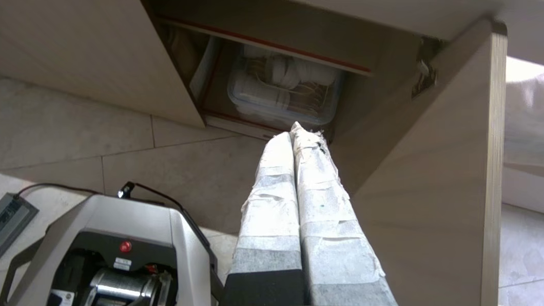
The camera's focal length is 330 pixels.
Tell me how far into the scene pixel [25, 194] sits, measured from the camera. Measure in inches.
approximately 43.5 inches
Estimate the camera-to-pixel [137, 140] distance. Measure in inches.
approximately 45.7 inches
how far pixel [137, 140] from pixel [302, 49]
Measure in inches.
approximately 28.1 inches
